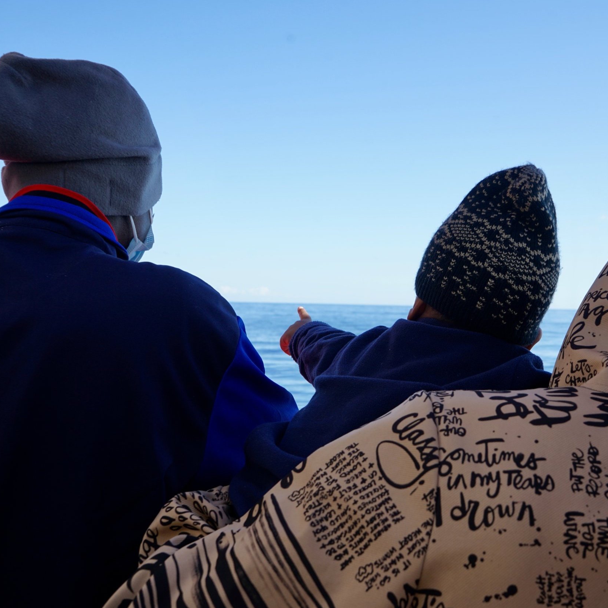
The blue collar sits 111cm from the camera.
